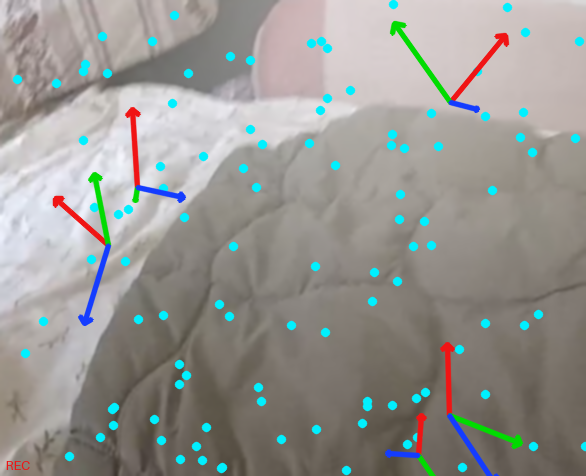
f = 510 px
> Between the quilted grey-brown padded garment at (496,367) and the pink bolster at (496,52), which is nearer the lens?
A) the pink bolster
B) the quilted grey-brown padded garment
B) the quilted grey-brown padded garment
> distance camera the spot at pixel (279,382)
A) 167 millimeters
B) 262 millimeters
A) 167 millimeters
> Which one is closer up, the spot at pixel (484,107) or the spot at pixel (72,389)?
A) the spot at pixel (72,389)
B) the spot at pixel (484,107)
A) the spot at pixel (72,389)
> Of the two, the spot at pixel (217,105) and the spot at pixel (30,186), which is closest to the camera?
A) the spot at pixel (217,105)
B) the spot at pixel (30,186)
B) the spot at pixel (30,186)
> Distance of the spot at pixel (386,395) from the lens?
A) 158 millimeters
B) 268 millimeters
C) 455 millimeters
A) 158 millimeters
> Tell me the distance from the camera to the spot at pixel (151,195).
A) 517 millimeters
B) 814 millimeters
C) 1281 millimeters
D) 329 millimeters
A) 517 millimeters
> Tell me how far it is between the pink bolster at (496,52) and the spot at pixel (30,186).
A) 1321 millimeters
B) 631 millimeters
B) 631 millimeters
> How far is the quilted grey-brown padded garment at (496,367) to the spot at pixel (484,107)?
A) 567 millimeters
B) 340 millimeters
A) 567 millimeters
